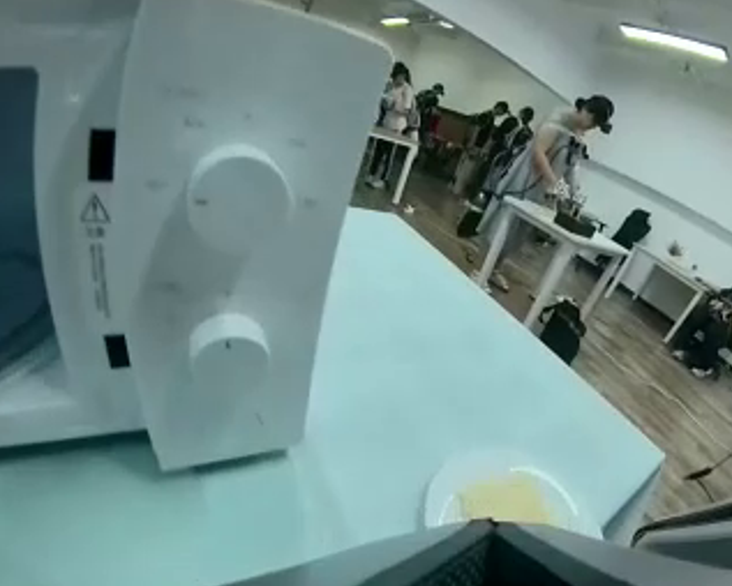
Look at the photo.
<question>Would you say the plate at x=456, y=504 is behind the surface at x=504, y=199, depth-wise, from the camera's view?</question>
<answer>No.</answer>
